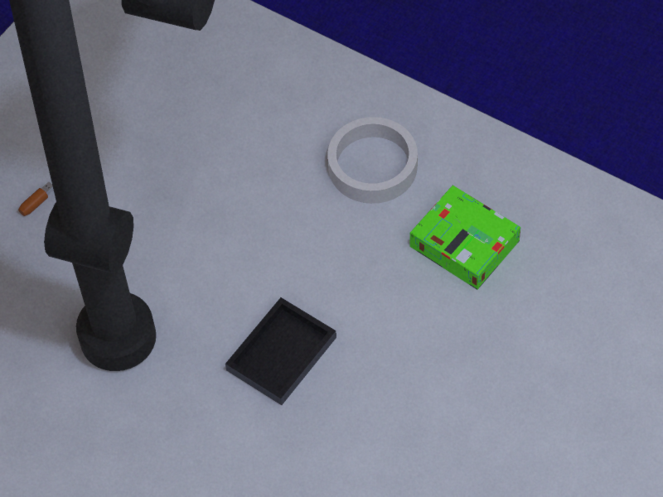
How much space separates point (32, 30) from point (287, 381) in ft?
1.706

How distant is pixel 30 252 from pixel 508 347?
1.643 feet

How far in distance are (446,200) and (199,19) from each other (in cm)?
44.7

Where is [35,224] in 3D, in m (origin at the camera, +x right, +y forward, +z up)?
(-0.309, 1.869, 0.025)

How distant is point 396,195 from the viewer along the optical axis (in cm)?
186.7

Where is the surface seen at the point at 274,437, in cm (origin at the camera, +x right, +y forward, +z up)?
(-5.5, 172.9, -18.2)

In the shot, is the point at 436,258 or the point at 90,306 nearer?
the point at 90,306

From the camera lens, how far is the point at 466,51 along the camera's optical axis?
2.790 metres

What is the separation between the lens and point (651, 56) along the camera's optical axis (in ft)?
9.094

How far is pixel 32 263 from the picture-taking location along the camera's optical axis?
1844 millimetres

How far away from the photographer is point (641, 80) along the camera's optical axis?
274.8cm

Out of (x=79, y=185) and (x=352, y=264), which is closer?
(x=79, y=185)

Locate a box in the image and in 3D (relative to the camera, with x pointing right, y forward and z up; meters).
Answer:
(465,237), at (0.135, 1.809, 0.011)

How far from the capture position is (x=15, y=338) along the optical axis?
1798mm

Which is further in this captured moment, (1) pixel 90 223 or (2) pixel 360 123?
(2) pixel 360 123

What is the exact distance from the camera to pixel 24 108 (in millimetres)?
1950

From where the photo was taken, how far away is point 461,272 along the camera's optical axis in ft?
5.919

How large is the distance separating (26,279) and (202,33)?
0.358 m
